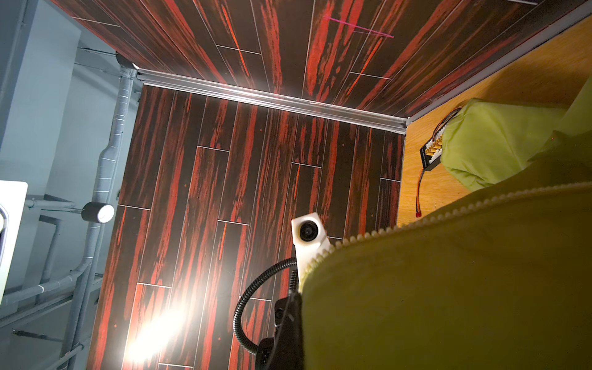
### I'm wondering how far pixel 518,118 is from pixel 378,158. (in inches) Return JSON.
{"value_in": 18.9}

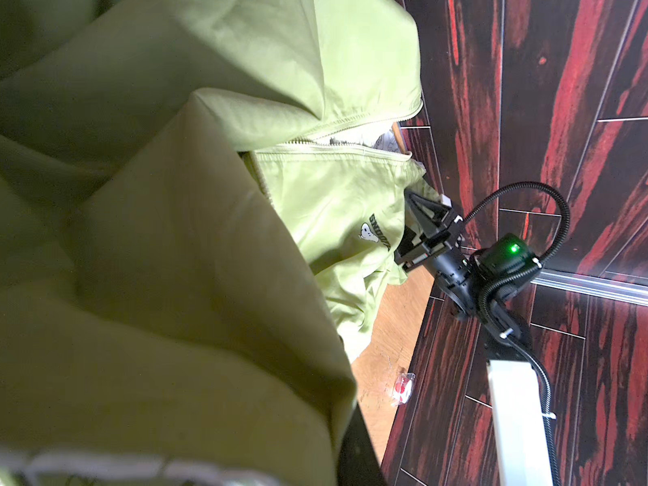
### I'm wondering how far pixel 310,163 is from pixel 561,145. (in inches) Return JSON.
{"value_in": 16.2}

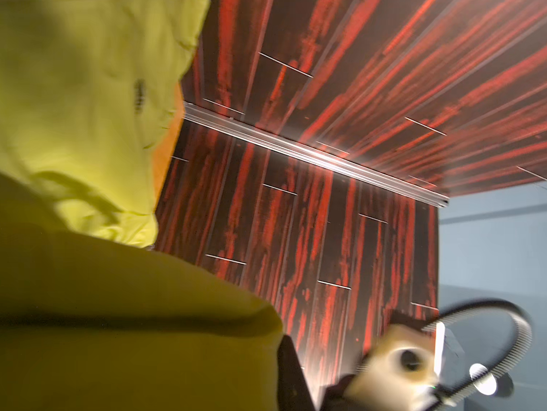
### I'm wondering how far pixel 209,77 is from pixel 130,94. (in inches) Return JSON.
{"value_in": 16.0}

